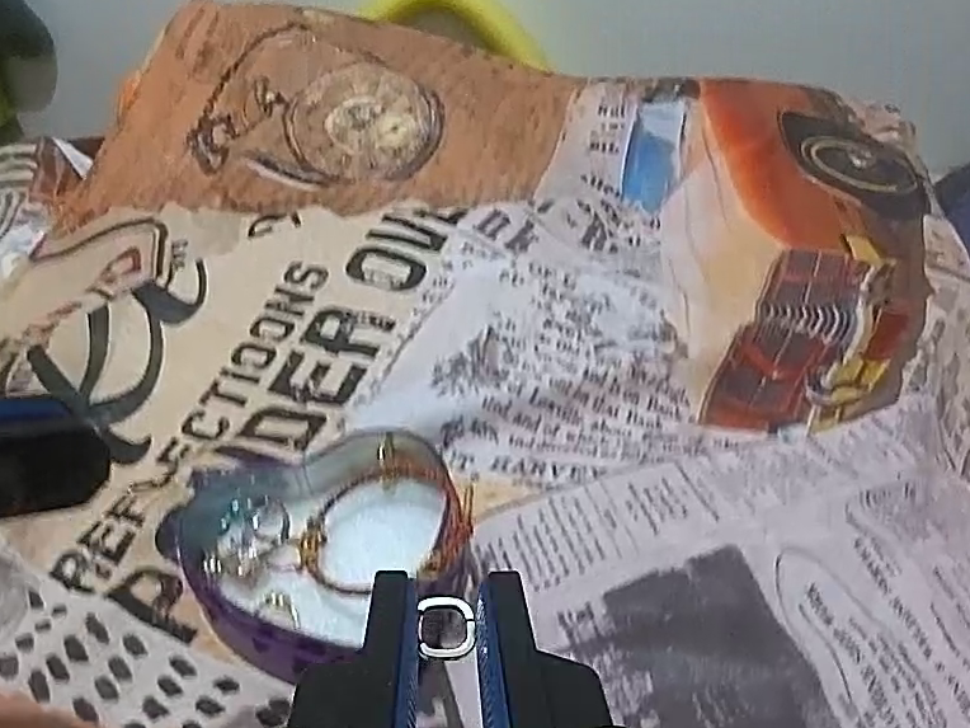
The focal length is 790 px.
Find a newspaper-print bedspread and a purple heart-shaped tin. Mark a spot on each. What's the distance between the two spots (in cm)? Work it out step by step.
Newspaper-print bedspread: at (776, 582), depth ~ 25.4 cm
Purple heart-shaped tin: at (254, 640), depth ~ 24.1 cm
Gap in the image plane ~ 18.0 cm
Depth gap = 25.4 - 24.1 = 1.3 cm
Straight-line distance = sqrt(gap in the image plane**2 + depth gap**2) = sqrt(18.0**2 + 1.3**2) = 18.0 cm
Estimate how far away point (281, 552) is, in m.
0.268
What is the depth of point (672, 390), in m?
0.355
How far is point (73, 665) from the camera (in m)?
0.243
